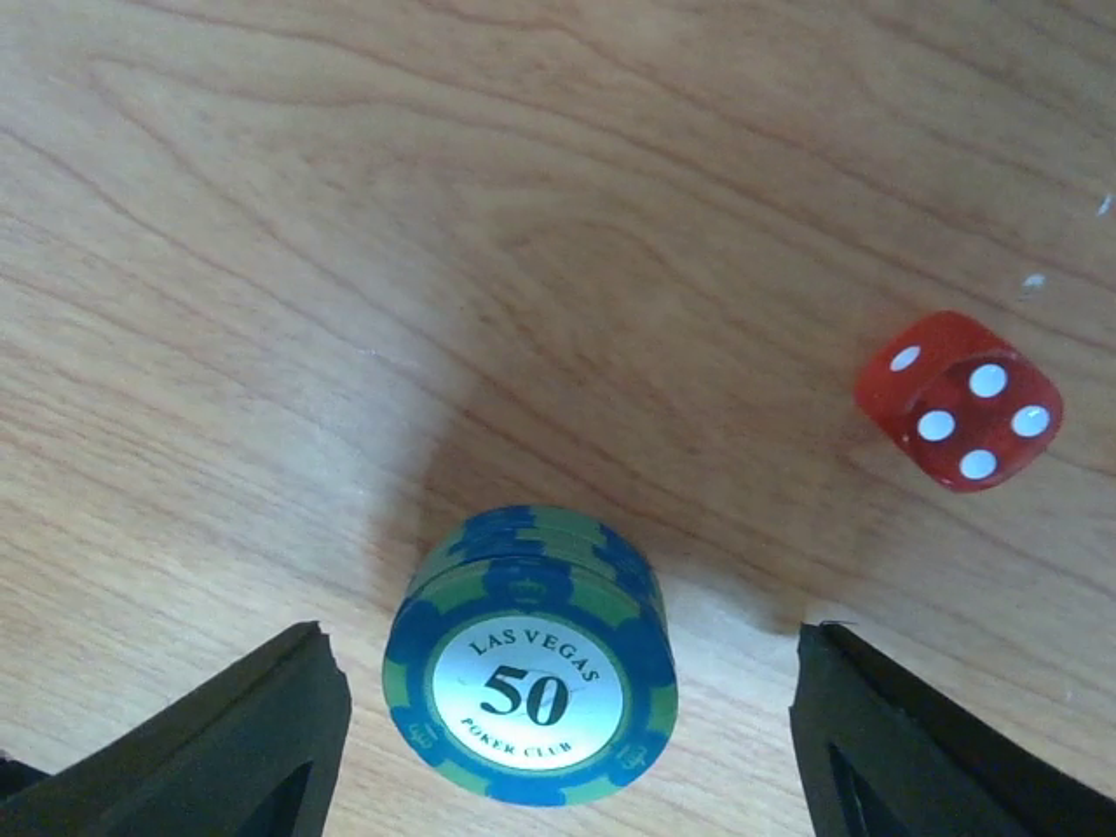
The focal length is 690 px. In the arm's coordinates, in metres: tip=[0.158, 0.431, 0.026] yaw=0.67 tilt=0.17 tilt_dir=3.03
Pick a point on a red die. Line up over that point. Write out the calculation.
Red die: pixel (951, 391)
Going straight down, the gripper lands at: (566, 659)
Gap right in the picture: about 0.042 m
Gap up in the picture: about 0.042 m
Picture right, in the arm's axes = (cos(yaw), sin(yaw)) = (cos(0.67), sin(0.67)) = (0.784, 0.621)
Picture up, in the arm's axes = (-sin(yaw), cos(yaw)) = (-0.621, 0.784)
Move = gap right * picture right + gap up * picture up = 0.042 * (0.784, 0.621) + 0.042 * (-0.621, 0.784) = (0.007, 0.059) m
Goal = tip + move = (0.158, 0.431) + (0.007, 0.059) = (0.165, 0.490) m
Distance to move = sqrt(0.007^2 + 0.059^2) = 0.059 m
Already lined up (within 0.02 m)? 0.059 >= 0.02, so no
